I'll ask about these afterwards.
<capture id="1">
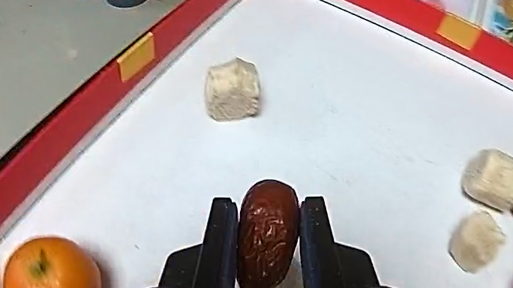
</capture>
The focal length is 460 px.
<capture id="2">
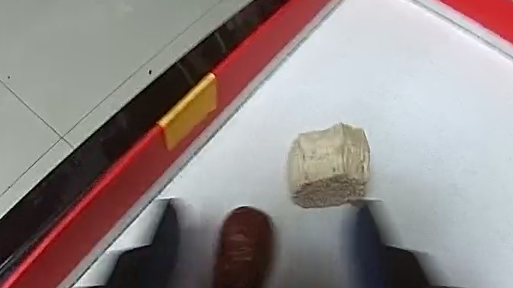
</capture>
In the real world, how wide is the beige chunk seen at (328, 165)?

1.0 in.

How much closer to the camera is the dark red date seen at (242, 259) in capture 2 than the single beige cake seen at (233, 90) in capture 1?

3.4 in.

